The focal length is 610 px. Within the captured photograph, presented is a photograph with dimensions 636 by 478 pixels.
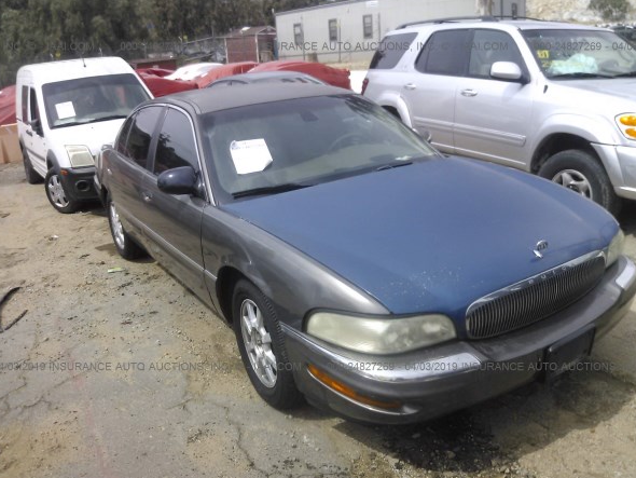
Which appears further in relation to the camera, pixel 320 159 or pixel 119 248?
pixel 119 248

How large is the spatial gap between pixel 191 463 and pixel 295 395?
1.95 ft

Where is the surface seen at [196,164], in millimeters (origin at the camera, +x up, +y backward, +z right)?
(457, -3725, -744)

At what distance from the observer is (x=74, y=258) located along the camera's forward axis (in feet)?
20.6

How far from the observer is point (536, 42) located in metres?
6.01

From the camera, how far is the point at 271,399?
3.20m

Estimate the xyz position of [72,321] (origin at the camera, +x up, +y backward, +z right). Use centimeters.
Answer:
(-64, -476, -192)

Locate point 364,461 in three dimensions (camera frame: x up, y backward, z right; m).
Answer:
(-1.03, -2.83, 0.22)

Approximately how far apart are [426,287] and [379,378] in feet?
1.38

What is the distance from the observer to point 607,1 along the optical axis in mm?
70332

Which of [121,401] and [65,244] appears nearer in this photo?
[121,401]

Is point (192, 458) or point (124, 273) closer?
point (192, 458)

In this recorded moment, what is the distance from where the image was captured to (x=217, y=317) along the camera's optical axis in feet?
14.7

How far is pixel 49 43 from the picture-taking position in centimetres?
3355

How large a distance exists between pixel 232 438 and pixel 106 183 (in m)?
3.48

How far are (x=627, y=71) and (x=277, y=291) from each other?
4.91 metres

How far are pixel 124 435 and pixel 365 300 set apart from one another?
5.29ft

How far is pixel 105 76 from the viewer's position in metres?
8.59

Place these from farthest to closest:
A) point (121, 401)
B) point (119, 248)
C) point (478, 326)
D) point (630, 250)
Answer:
1. point (119, 248)
2. point (630, 250)
3. point (121, 401)
4. point (478, 326)

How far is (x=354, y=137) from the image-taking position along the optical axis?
4.00m

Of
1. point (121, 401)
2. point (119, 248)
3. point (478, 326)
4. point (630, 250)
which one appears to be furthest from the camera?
point (119, 248)

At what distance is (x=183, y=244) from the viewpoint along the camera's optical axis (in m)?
3.90

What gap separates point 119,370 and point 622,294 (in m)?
2.99
